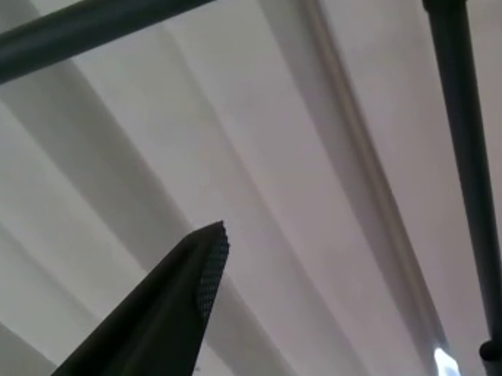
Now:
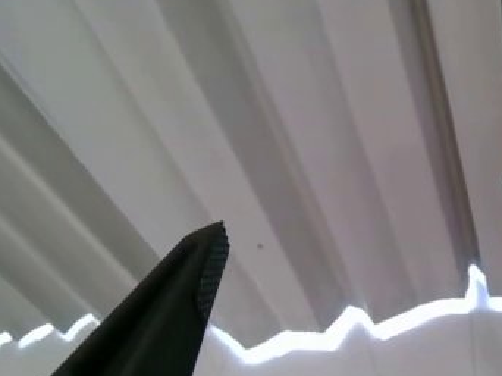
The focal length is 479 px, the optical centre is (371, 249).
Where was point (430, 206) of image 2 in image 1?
[386, 304]
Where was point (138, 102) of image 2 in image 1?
[3, 236]
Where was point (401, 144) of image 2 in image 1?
[343, 246]
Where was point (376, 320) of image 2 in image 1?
out of view
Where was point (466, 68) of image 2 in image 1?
[409, 157]
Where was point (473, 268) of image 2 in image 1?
[439, 352]
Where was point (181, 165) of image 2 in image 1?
[74, 299]
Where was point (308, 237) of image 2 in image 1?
[248, 351]
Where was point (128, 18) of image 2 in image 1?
out of view
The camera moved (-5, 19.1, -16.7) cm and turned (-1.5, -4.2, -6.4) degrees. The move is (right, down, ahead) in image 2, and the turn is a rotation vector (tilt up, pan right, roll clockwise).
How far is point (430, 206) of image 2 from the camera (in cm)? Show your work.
Match in image 1: (386, 304)
Lens distortion: small
Corrected for the turn = (386, 304) rotated by (1.5, 4.2, 6.4) degrees = (416, 295)
Parallax in y = 295 − 206 = 89 px
Pixels from centre = 295 − 249 = 46 px
Depth = (focal length × move down − pixels from centre × move ahead) ÷ parallax = (479 × 19.1 − 46 × (-16.7)) ÷ 89 = (9148.9 − (-768.2)) ÷ 89 = 9917.1 ÷ 89 = 111.4 cm
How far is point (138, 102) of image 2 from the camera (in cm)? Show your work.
Match in image 1: (3, 236)
Lens distortion: too large to triangulate
Depth ≈ 93.8 cm
